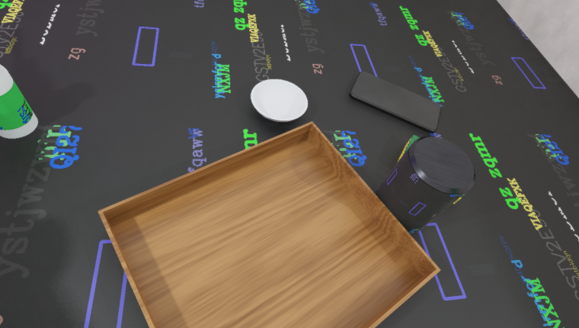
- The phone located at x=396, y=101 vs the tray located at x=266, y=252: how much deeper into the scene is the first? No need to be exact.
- 0.18 metres
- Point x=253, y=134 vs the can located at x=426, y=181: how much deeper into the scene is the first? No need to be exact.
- 0.13 metres
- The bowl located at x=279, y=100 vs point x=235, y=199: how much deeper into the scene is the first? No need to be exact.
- 0.11 metres
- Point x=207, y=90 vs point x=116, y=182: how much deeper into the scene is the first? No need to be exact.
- 0.11 metres
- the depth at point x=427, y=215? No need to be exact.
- 0.37 metres
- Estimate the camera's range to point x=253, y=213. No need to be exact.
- 0.39 metres
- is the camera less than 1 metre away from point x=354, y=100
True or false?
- True
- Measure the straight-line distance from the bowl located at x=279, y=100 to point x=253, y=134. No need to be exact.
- 0.08 metres
